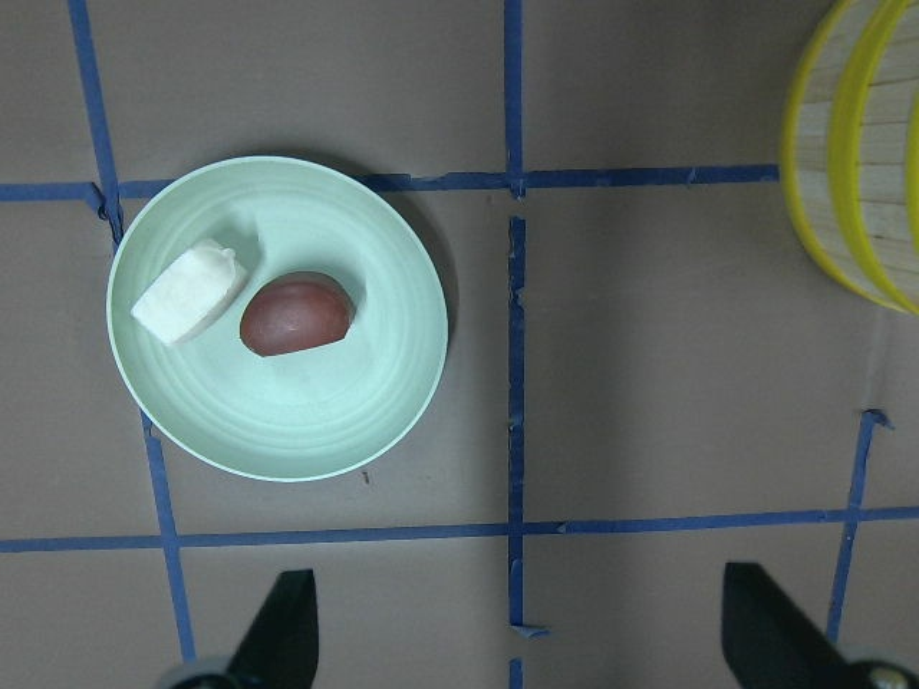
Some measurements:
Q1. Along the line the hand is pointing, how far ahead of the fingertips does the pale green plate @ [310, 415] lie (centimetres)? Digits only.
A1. 27.4

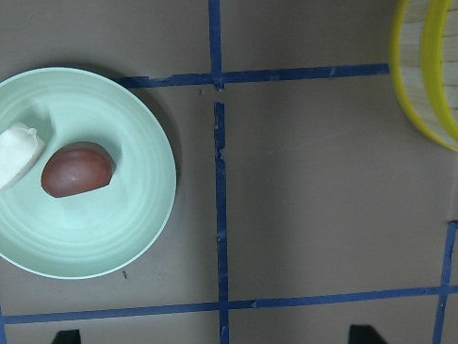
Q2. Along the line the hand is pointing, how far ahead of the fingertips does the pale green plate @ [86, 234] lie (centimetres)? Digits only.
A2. 27.6

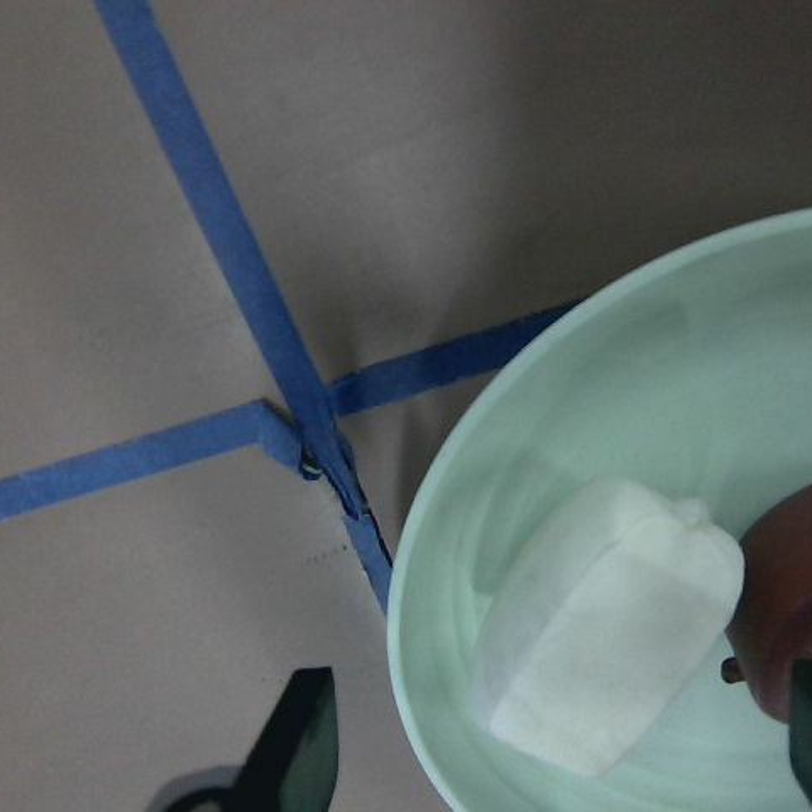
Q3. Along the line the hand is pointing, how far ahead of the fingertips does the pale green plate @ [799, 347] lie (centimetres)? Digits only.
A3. 2.2

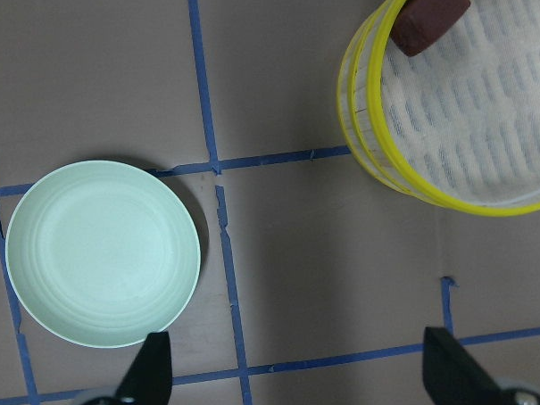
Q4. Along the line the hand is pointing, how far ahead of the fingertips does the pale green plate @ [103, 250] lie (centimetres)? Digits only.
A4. 28.7

